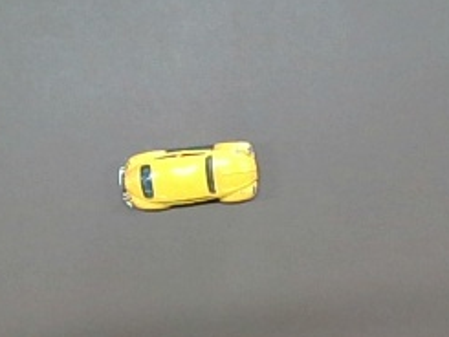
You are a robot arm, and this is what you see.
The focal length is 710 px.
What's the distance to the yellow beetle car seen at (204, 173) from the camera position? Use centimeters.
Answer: About 55.5 centimeters.
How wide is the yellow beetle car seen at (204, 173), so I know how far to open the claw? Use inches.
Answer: 1.7 inches, roughly.
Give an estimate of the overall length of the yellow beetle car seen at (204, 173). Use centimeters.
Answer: Roughly 10.9 centimeters at its longest.
